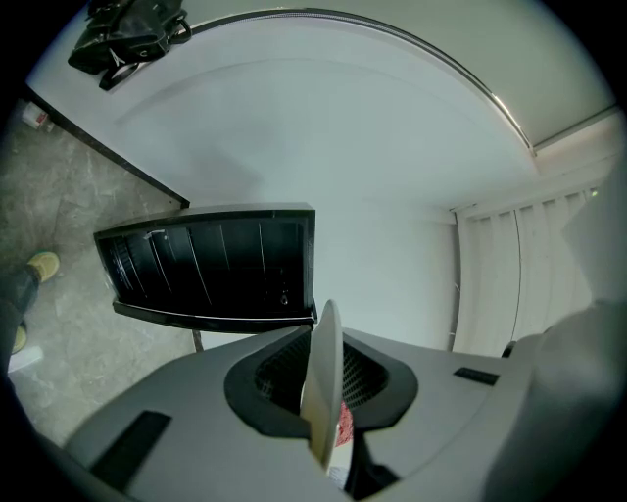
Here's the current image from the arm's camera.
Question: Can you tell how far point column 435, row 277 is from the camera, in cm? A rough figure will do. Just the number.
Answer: 125

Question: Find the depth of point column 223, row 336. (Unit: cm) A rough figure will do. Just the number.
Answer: 106

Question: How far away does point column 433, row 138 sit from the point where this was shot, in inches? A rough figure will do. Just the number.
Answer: 18

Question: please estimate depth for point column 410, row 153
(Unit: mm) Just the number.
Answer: 585

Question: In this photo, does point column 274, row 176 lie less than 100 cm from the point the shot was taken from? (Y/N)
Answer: Y

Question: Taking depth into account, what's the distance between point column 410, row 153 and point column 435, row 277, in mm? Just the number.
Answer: 1250

